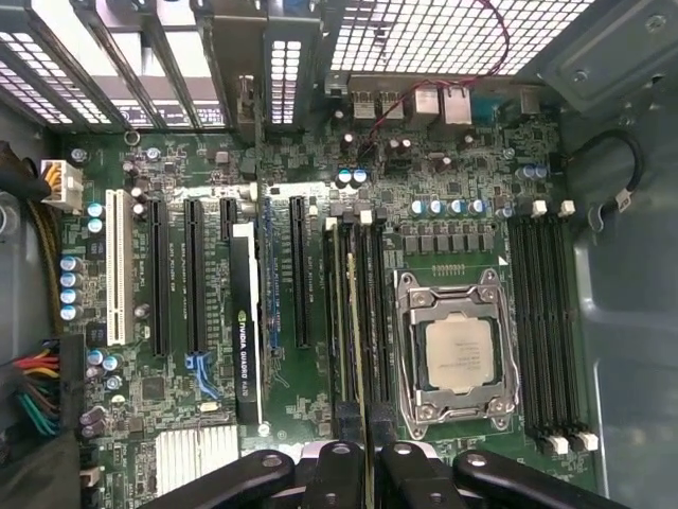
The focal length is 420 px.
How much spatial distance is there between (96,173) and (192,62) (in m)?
0.104

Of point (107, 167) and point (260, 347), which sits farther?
point (107, 167)

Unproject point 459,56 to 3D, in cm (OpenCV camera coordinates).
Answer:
(6.5, -10.9, 22.2)

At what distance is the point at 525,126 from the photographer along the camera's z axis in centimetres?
28.8

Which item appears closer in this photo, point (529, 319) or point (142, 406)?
point (142, 406)

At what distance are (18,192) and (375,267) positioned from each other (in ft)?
0.613

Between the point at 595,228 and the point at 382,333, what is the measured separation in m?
0.152

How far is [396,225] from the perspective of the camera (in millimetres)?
267

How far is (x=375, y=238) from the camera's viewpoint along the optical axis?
0.261m

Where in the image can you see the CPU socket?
(458, 355)

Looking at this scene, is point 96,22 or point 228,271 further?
point 228,271

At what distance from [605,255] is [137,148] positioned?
0.296m

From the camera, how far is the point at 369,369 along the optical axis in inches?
9.98

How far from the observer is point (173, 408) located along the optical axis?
0.239 meters

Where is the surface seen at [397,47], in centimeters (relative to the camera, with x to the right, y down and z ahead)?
(3.0, -10.7, 21.0)

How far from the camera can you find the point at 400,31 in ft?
0.646

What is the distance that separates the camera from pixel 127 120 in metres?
0.234

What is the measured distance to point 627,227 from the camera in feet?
0.806
